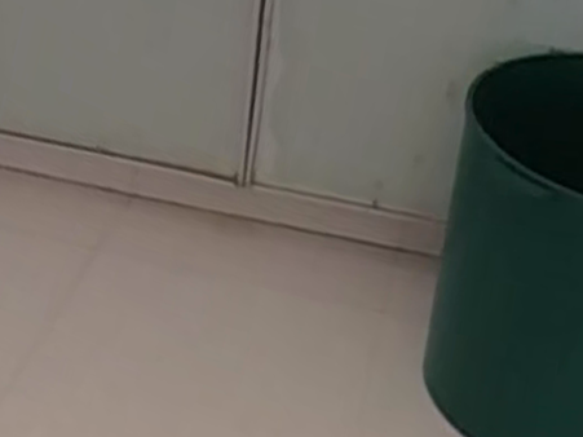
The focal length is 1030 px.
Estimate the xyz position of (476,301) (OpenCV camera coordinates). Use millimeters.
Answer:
(143, 65, 803)

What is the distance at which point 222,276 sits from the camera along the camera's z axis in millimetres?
1068

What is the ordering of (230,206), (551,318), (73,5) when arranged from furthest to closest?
(230,206), (73,5), (551,318)

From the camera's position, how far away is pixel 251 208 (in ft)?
3.577

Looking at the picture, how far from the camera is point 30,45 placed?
3.363 ft

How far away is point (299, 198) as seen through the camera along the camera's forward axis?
1063mm

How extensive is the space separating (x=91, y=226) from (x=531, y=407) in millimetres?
508

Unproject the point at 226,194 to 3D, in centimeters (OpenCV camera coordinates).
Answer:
(-6.8, -2.5, 107.7)

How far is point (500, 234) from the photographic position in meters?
0.751

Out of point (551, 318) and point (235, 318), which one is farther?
point (235, 318)

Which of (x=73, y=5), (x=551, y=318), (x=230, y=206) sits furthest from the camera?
(x=230, y=206)

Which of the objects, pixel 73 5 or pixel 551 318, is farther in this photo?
pixel 73 5

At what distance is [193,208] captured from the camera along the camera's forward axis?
110.5 centimetres

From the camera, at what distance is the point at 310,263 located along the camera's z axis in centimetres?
108.8

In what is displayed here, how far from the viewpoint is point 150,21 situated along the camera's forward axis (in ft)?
3.232

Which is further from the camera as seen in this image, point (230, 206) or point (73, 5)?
point (230, 206)

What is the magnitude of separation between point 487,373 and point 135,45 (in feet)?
1.507

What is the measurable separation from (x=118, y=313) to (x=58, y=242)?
100mm

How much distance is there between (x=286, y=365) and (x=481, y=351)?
23.6 cm

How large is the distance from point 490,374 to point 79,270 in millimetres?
467

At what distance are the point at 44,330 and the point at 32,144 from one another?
199mm

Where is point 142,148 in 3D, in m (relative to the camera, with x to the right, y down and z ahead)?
(-0.153, -0.072, 1.056)

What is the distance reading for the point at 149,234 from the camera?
1100 mm
